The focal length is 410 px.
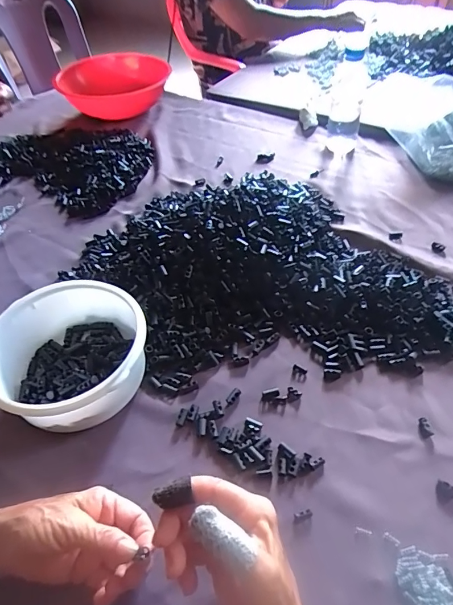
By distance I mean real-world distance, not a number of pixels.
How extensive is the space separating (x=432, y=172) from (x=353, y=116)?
182 mm

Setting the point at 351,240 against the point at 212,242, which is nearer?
the point at 212,242

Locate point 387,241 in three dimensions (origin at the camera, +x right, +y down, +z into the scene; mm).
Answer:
(235, -89, 595)

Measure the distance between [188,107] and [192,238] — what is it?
0.530 meters

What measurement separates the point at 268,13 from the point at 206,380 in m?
0.980

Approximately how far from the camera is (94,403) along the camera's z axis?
0.381 m

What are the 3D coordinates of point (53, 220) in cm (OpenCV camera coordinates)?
(-28.5, -13.5, 66.9)

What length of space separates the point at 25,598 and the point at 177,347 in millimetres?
259

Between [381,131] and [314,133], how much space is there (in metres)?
0.125

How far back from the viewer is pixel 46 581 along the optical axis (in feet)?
1.083

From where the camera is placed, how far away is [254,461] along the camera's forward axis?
1.311ft

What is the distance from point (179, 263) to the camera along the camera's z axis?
51.4 cm

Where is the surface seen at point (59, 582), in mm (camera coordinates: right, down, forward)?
(-136, 228, 332)

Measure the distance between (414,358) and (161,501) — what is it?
32.1cm

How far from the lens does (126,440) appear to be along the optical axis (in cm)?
42.1

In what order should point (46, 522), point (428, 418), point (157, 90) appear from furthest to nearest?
point (157, 90) → point (428, 418) → point (46, 522)

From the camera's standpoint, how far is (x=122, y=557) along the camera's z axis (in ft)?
1.019

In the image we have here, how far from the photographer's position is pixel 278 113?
879 mm

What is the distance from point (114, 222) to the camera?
0.662 meters

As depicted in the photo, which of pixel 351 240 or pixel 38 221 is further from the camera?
pixel 38 221

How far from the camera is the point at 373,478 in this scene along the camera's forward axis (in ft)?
1.282

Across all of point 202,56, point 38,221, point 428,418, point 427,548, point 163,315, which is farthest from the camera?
point 202,56

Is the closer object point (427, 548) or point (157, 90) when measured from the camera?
point (427, 548)
